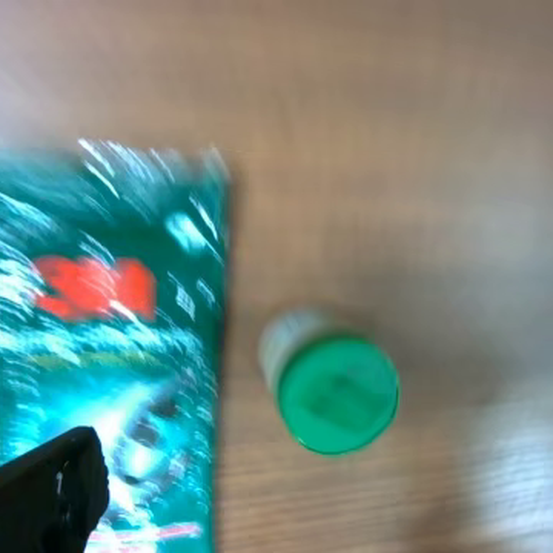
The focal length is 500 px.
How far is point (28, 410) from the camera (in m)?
0.306
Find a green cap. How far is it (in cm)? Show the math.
Position in the image: (338, 383)
Endpoints: (284, 420), (393, 366)
Size in the image = sqrt((393 - 284)^2 + (420 - 366)^2) = 122 px
Actual size: about 6.7 cm
Depth = focal length * actual size / size in the image = 500 * 6.7 / 122 = 27.5 cm
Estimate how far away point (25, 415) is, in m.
0.305
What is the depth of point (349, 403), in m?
0.274
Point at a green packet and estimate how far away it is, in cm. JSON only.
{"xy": [86, 231], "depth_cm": 30.1}
